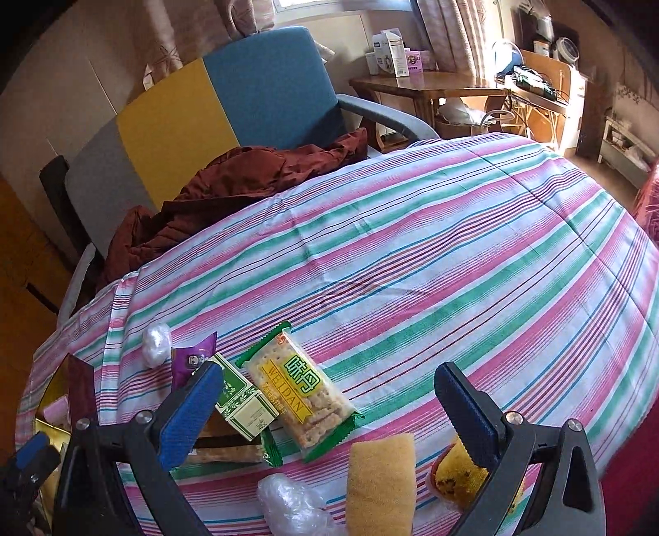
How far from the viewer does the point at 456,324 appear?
195 mm

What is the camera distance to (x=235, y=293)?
0.274m

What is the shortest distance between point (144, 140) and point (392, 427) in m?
1.007

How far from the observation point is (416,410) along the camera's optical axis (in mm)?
164

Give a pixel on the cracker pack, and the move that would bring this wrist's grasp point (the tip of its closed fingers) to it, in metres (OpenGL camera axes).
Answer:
[301, 395], offset (-0.021, -0.041, -0.044)

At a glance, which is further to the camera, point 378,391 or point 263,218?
point 263,218

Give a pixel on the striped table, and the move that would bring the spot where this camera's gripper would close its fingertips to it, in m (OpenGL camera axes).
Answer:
(432, 256), offset (0.105, 0.070, -0.114)

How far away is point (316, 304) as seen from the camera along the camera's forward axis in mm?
241

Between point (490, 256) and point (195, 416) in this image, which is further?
point (490, 256)

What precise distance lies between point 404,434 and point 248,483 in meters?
0.136

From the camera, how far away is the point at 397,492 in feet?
0.303

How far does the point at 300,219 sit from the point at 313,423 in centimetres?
24.5

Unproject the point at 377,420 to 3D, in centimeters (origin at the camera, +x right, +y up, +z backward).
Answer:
(3.6, -9.7, -16.7)

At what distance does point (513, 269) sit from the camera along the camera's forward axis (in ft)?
0.677

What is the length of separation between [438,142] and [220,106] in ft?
2.252

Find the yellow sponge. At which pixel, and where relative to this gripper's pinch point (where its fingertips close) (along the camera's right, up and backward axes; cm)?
(379, 482), offset (2.4, -6.1, 3.1)

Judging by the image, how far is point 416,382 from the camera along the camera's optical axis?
0.177 metres

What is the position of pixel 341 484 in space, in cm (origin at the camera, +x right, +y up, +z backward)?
(1.0, -14.0, -14.2)

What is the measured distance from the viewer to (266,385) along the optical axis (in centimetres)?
18.5

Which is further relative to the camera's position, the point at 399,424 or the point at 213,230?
the point at 213,230
